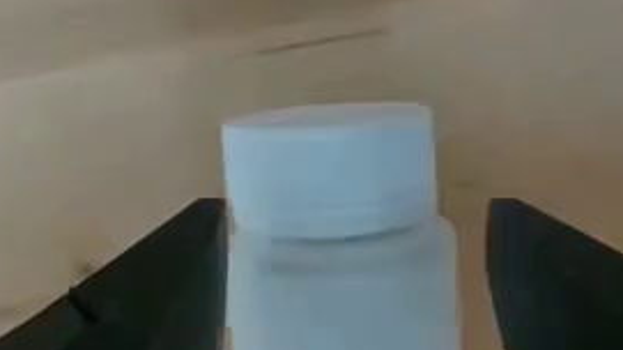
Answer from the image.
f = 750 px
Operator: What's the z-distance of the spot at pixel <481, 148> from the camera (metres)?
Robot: The spot at pixel <481, 148> sits about 0.156m away.
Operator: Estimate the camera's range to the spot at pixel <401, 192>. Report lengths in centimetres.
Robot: Estimated at 11.4cm.
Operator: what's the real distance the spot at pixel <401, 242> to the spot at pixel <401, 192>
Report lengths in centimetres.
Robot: Looks like 0.8cm.
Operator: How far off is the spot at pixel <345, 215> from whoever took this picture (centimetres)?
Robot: The depth is 11.2cm.
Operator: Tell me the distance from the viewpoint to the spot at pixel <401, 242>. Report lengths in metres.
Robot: 0.115m.
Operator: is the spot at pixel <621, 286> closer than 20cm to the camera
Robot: yes
